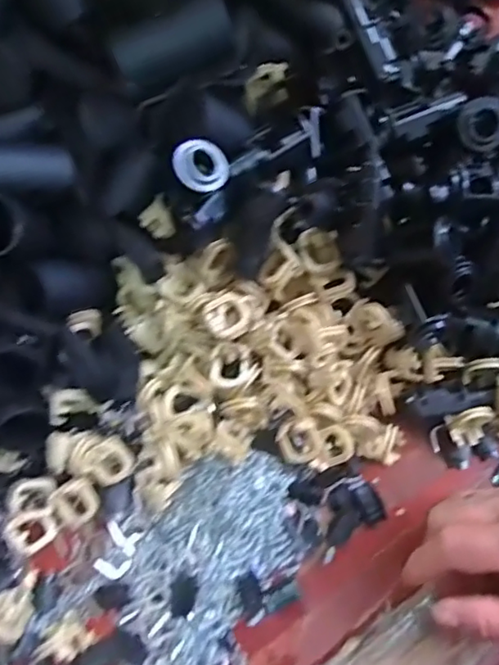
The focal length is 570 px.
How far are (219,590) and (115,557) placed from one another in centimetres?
6.3

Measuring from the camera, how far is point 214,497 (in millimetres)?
316

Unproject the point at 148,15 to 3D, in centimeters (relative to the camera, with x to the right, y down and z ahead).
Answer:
(-5.0, -15.6, 29.8)

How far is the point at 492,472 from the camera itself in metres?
0.328

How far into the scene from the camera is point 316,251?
33.0 centimetres

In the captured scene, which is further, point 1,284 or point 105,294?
point 105,294

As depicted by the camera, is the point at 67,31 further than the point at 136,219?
No

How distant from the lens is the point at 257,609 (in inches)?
12.01

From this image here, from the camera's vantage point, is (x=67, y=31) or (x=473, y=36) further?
(x=473, y=36)

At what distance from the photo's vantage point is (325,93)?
35.3 cm

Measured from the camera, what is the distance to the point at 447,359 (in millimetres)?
328

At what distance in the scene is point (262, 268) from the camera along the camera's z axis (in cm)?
32.9

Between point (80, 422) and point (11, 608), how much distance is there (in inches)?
4.20

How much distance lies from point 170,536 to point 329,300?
0.534 feet

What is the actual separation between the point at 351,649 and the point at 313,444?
0.112 meters

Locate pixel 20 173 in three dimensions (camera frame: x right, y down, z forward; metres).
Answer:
(-0.118, -0.082, 0.308)

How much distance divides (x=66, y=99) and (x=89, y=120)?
1.5 centimetres

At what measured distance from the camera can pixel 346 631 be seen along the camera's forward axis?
30.1 centimetres

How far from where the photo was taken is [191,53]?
30.7cm

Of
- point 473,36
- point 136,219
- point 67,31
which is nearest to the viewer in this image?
point 67,31

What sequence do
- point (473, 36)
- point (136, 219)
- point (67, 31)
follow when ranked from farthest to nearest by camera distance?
point (473, 36), point (136, 219), point (67, 31)

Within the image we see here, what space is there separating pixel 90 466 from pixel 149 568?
67mm

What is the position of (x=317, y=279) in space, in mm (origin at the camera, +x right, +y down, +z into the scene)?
(39, -30, 327)
